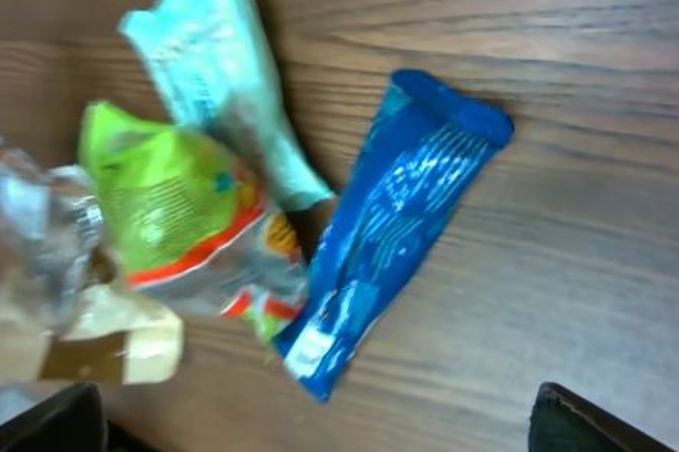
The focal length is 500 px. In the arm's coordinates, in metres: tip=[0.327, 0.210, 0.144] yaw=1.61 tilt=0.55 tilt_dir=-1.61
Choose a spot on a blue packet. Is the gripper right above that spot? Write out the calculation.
Blue packet: pixel (388, 245)
Going straight down, the gripper lands at: (502, 195)
Error right in the image ≈ -0.038 m
Error up in the image ≈ -0.021 m
Image right, in the arm's axes = (cos(yaw), sin(yaw)) = (cos(1.61), sin(1.61)) = (-0.039, 0.999)
Image up, in the arm's axes = (-sin(yaw), cos(yaw)) = (-0.999, -0.039)
Move = error right × image right + error up × image up = -0.038 × (-0.039, 0.999) + (-0.021) × (-0.999, -0.039) = (0.022, -0.037) m
New position = tip + move = (0.327, 0.210) + (0.022, -0.037) = (0.349, 0.173) m
Distance to move = √(0.022² + (-0.037)²) = 0.043 m
Lined up (within 0.02 m)? 0.043 ≥ 0.02, so no
